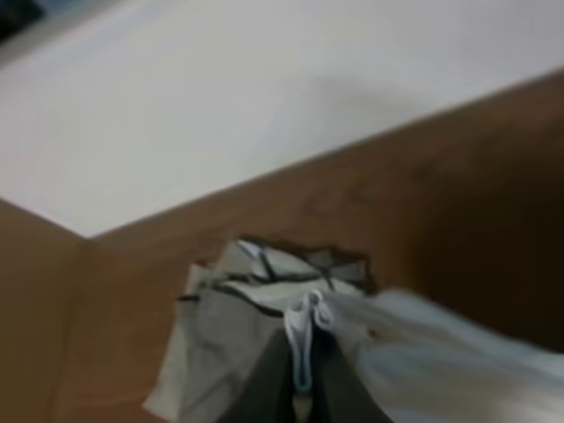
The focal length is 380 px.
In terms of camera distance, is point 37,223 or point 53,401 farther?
point 37,223

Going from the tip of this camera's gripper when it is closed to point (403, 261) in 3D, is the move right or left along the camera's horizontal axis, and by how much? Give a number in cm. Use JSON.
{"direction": "right", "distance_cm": 17.3}

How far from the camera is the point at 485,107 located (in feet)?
1.963

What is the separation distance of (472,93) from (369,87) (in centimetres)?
17.9

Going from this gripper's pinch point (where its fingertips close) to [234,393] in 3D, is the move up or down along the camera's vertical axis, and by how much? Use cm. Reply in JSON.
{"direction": "down", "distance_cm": 20.8}

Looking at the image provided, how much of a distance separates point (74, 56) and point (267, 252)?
14.46 inches

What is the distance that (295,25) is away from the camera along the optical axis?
48.5 cm

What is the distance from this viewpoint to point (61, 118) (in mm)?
586

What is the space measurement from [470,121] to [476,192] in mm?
130

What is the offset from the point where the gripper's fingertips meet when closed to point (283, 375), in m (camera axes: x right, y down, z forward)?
(-0.004, -0.004, -0.027)

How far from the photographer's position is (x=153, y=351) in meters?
0.664

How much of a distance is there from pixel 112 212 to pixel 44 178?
14.6cm

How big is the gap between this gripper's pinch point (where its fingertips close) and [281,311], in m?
0.431

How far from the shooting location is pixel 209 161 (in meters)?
0.698

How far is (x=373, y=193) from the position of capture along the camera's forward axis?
2.025 feet

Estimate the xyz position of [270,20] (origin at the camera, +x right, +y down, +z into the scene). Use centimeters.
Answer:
(-1.3, -23.9, 47.7)

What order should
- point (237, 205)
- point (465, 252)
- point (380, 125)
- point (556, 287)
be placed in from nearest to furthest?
point (556, 287) → point (465, 252) → point (380, 125) → point (237, 205)

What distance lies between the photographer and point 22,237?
0.756 m

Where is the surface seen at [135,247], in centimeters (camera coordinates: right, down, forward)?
(-30.0, 7.4, 80.1)

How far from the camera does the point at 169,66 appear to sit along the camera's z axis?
0.523 metres

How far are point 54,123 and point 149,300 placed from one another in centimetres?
33.9

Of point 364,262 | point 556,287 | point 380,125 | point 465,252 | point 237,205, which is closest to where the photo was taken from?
point 556,287

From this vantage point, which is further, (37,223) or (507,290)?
(37,223)

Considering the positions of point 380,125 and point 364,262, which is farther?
point 380,125

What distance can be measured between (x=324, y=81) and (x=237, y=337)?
39.2cm

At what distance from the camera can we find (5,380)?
65.9 cm

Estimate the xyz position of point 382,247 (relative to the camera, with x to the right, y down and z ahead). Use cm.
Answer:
(15.2, 5.4, 56.9)
